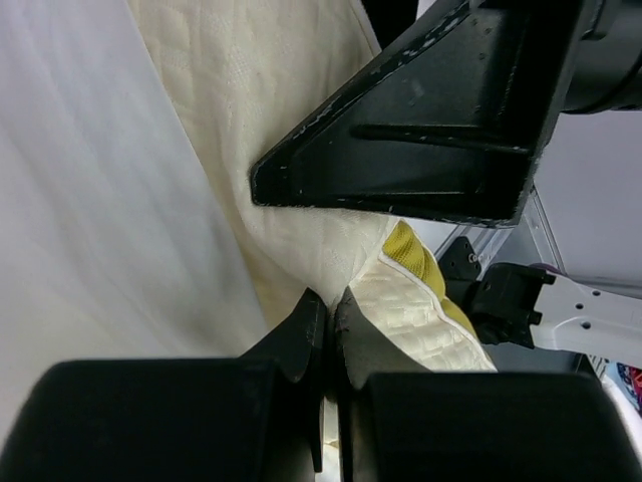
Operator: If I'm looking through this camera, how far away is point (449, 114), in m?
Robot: 0.109 m.
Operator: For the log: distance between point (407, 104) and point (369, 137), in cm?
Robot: 1.3 cm.
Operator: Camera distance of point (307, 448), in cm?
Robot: 7.7 cm.
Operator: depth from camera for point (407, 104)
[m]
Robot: 0.106 m.
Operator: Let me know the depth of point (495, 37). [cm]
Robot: 10.0 cm.
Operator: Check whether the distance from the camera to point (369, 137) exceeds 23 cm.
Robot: No.
